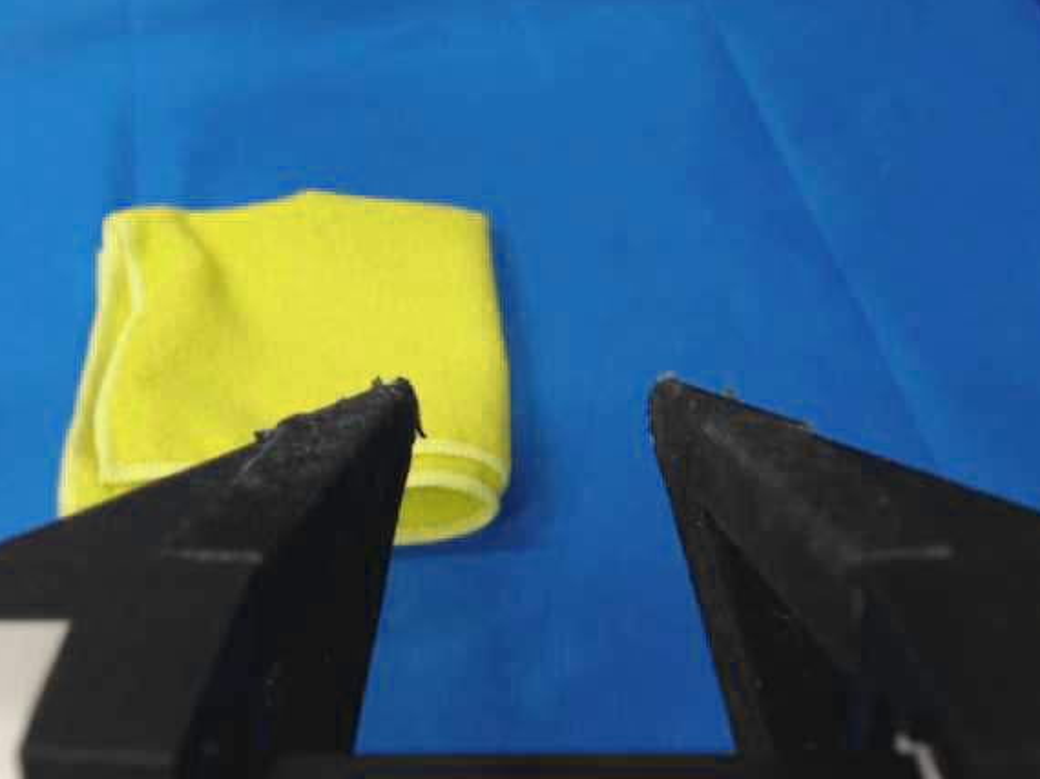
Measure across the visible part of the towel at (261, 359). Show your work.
Actual size ≈ 14.5 cm
Endpoints: (87, 344), (507, 381)
Apparent size = sqrt((507 - 87)^2 + (381 - 344)^2) = 422 px
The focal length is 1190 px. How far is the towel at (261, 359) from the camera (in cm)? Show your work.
Depth = focal length * actual size / apparent size = 1190 * 14.5 / 422 = 40.9 cm
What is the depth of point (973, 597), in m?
0.081
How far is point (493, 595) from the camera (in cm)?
36.9
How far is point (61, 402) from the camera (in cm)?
41.6
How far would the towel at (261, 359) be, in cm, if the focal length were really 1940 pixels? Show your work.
Depth = focal length * actual size / apparent size = 1940 * 14.5 / 422 = 66.7 cm
